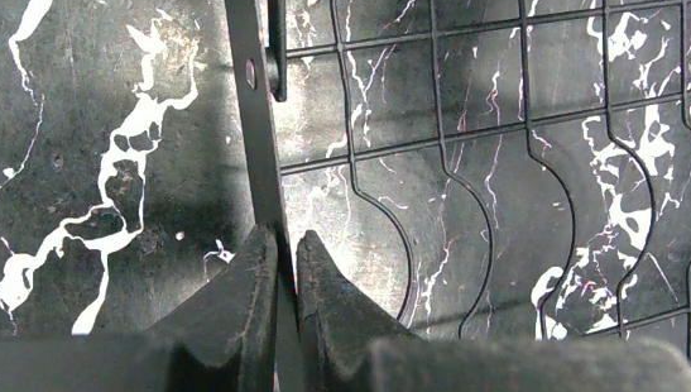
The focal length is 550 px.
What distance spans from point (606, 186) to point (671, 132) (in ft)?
0.133

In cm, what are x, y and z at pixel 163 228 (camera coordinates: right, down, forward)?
(-6.6, 1.2, 19.4)

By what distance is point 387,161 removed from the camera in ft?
0.712

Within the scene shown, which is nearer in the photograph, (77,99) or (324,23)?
(77,99)

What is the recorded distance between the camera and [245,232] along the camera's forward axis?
0.204 meters

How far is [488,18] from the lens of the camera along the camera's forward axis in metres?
0.220

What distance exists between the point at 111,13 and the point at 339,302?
13.8 cm

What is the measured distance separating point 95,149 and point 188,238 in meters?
0.046

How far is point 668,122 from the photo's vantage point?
257 millimetres

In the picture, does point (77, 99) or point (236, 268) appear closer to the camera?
point (236, 268)

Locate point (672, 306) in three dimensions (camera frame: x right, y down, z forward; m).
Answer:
(0.156, 0.053, 0.277)

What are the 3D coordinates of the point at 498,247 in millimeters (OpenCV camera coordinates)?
(64, 22, 240)

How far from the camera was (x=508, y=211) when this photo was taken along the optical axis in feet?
0.783

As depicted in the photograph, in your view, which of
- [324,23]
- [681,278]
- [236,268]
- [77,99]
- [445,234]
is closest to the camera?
[236,268]

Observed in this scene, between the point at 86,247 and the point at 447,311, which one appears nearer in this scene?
the point at 86,247

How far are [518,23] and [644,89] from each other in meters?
0.070

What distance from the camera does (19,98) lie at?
17.1cm

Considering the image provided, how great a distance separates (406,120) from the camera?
0.217 meters

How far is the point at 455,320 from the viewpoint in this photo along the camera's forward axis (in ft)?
0.786

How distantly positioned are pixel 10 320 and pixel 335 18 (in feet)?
0.521

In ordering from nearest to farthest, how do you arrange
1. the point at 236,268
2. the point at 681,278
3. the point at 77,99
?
the point at 236,268 < the point at 77,99 < the point at 681,278

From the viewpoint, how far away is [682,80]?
25.6 centimetres

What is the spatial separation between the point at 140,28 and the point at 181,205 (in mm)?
63
